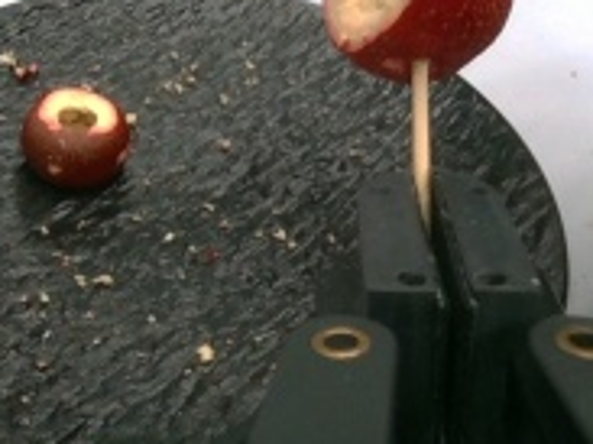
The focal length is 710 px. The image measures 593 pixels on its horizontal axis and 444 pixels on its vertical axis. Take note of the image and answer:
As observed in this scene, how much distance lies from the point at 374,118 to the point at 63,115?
10.6 centimetres

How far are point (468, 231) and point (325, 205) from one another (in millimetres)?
138

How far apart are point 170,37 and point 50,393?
0.482 feet

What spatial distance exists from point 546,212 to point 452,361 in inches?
5.94

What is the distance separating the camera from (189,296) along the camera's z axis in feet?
0.628

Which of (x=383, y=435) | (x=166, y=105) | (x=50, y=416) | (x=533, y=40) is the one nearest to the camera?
(x=383, y=435)

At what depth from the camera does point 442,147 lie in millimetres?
244

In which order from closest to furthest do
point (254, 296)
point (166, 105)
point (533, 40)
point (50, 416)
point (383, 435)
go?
point (383, 435) < point (50, 416) < point (254, 296) < point (166, 105) < point (533, 40)

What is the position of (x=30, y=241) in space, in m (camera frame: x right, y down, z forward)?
(-0.070, 0.005, 0.194)

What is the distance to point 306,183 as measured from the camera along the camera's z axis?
0.753 feet

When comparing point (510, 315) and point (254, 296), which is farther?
point (254, 296)

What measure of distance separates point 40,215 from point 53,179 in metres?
0.012

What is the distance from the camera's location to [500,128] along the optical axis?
244mm

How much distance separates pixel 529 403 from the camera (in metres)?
0.069

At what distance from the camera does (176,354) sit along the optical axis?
0.580ft

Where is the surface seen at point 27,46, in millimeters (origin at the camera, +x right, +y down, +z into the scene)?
(-90, -59, 241)

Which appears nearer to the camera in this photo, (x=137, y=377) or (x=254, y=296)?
(x=137, y=377)

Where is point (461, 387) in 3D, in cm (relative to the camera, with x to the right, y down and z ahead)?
(1.9, 1.8, 7.8)

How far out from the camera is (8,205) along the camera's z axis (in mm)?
200

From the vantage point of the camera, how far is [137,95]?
24.3 cm

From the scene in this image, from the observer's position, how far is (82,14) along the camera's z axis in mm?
256

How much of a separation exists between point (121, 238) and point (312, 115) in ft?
0.282

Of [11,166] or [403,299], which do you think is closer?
[403,299]
